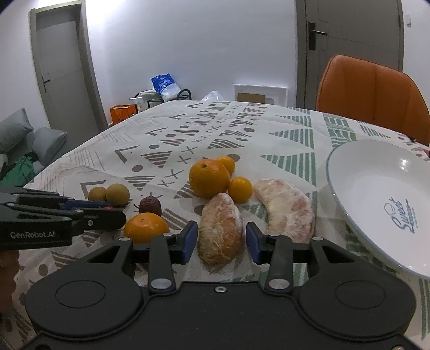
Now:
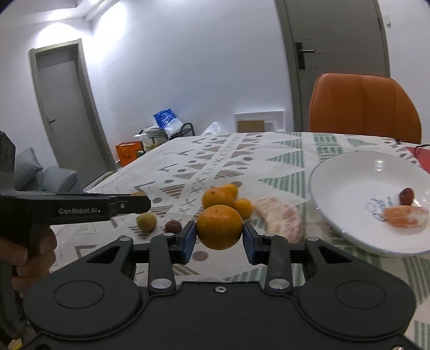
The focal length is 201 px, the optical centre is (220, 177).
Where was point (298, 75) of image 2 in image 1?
[307, 55]
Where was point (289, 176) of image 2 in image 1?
[297, 156]
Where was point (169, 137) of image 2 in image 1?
[165, 102]
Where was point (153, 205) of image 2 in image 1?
[132, 173]
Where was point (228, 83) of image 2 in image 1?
[233, 53]
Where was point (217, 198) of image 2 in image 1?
[208, 173]
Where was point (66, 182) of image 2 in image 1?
[54, 144]
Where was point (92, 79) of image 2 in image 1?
[92, 40]
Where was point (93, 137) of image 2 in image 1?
[87, 98]
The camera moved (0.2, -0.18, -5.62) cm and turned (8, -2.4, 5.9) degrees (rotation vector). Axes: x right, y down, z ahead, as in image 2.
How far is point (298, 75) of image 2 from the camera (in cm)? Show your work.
Match in image 1: (307, 55)
Lens distortion: too large to triangulate
Estimated depth ≈ 138.0 cm
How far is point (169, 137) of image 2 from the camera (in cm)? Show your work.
Match in image 1: (165, 102)
Lens distortion: too large to triangulate
Estimated depth ≈ 192.0 cm
